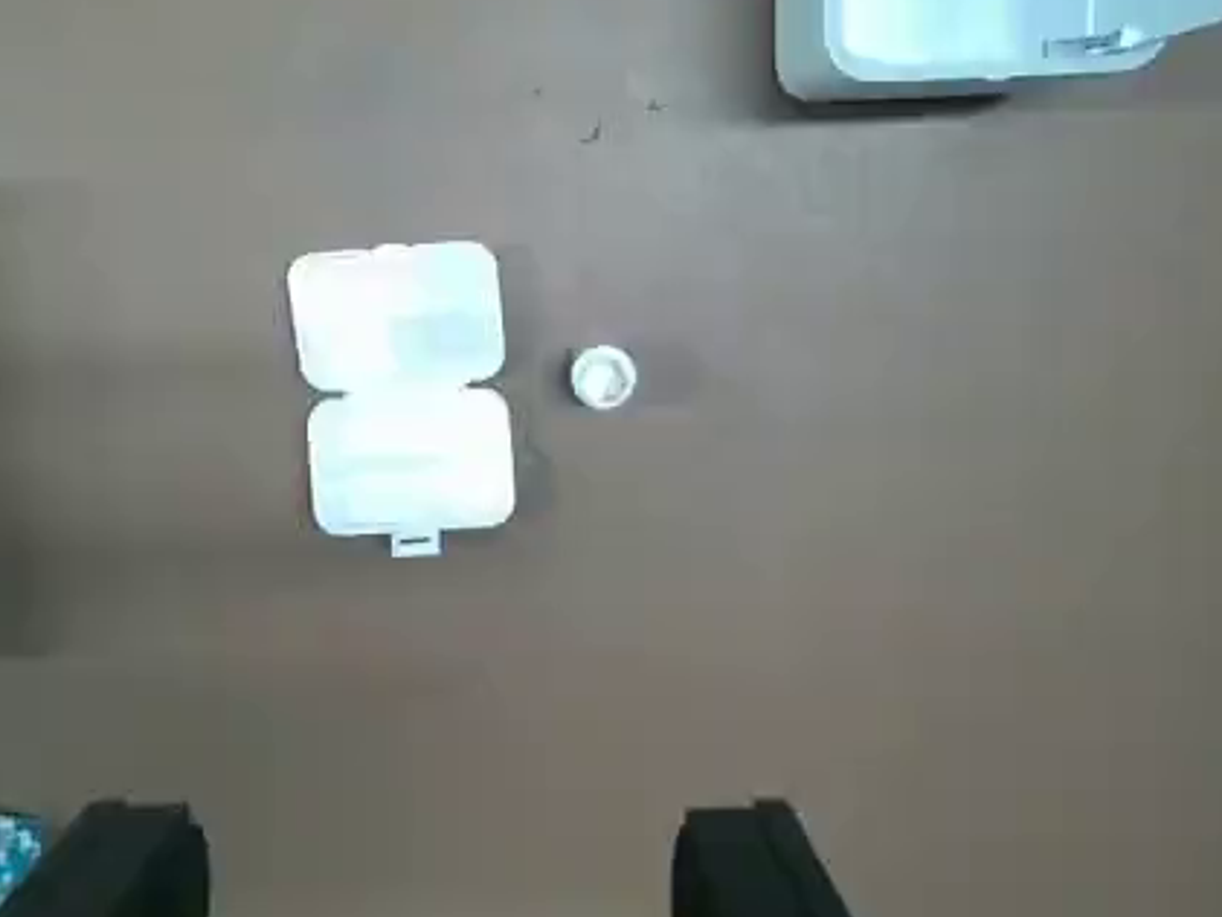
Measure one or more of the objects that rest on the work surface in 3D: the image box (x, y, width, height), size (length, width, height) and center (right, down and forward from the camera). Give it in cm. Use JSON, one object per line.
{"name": "white open box", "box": [287, 241, 230, 316], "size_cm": [16.2, 11.0, 2.5], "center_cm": [-11.0, -3.2, 60.4]}

